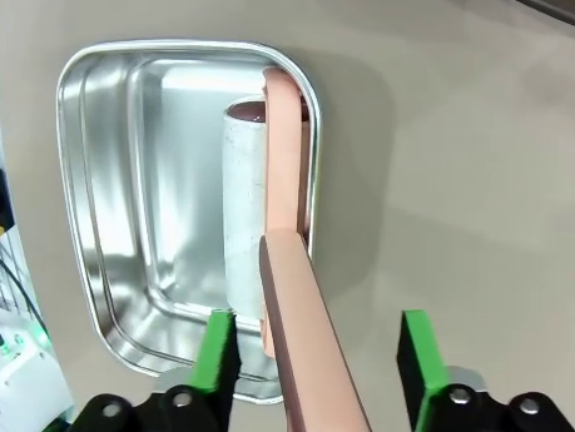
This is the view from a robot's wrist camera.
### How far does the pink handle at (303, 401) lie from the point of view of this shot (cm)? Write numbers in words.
Ten centimetres

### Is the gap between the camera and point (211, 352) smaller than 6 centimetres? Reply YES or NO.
NO

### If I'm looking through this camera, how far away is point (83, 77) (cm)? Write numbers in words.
Twenty centimetres

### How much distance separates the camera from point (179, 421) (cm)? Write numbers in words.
Nine centimetres

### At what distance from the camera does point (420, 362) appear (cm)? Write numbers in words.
Eleven centimetres

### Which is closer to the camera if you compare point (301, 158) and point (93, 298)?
Point (301, 158)

